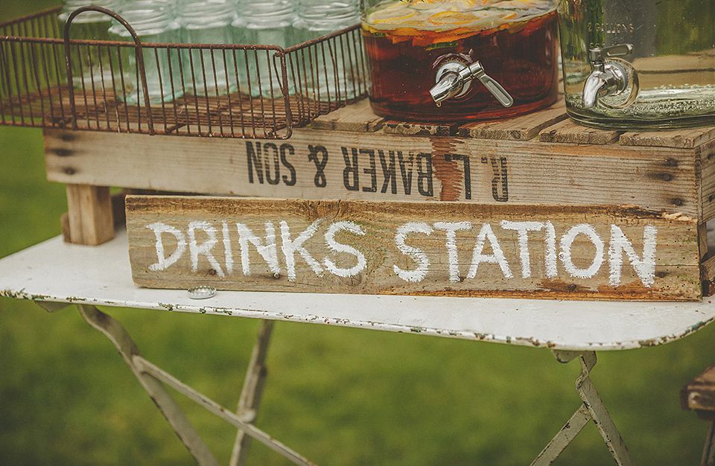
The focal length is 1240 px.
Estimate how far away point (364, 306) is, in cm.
131.8
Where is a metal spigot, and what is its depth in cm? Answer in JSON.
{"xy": [462, 80], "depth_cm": 130.8}
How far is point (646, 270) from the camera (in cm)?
126.1
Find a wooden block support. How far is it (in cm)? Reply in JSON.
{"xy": [89, 214], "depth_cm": 161.1}
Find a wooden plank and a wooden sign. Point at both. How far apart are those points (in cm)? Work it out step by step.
Wooden plank: pixel (385, 168), depth ≈ 141.9 cm
Wooden sign: pixel (412, 249), depth ≈ 131.9 cm
Gap in the image plane ≈ 9.5 cm
Depth gap = 141.9 − 131.9 = 10.0 cm
Total distance = √(gap in the image plane² + depth gap²) = √(9.5² + 10.0²) = 13.8 cm
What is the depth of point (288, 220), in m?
1.348
